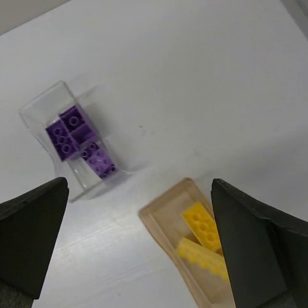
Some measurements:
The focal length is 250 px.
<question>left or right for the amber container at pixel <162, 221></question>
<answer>right</answer>
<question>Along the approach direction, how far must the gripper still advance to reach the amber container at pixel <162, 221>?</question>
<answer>7.7 cm</answer>
